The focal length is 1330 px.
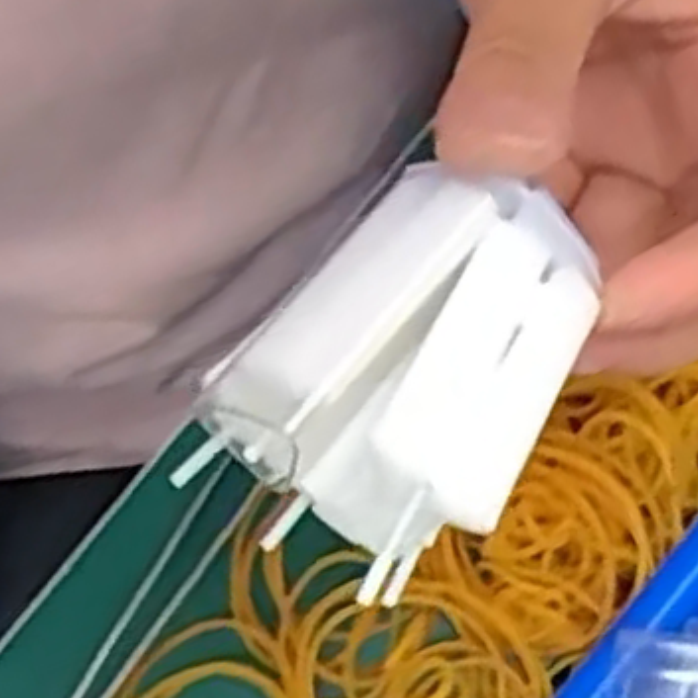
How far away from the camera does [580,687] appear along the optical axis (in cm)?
28.2

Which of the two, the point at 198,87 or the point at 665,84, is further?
the point at 198,87

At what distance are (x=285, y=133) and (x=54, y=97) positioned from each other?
86 millimetres

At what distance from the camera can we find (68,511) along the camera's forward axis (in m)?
0.497

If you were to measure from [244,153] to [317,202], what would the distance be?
42mm

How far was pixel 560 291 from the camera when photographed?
206 mm

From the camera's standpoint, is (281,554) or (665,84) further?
(281,554)

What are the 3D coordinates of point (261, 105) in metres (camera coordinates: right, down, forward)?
(-0.023, -0.065, 0.362)

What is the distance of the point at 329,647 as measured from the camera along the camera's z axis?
0.311 meters

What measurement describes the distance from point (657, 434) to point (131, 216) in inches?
6.04

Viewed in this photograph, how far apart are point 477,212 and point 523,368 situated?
0.083ft

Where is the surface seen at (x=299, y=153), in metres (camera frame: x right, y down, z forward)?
(-0.014, -0.056, 0.386)

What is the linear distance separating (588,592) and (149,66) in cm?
15.8

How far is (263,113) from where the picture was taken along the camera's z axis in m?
0.365

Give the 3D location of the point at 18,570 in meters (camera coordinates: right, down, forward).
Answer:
(-0.118, 0.080, 0.490)

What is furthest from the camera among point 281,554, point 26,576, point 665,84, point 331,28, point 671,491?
point 26,576

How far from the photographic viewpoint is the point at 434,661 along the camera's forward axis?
30.4 centimetres

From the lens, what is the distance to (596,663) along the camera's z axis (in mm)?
281

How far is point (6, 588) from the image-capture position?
489 millimetres

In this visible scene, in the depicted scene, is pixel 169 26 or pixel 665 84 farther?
pixel 169 26

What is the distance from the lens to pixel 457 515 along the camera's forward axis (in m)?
0.190

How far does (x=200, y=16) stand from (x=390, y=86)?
3.69 inches

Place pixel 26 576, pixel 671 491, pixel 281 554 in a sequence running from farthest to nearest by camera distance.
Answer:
1. pixel 26 576
2. pixel 281 554
3. pixel 671 491
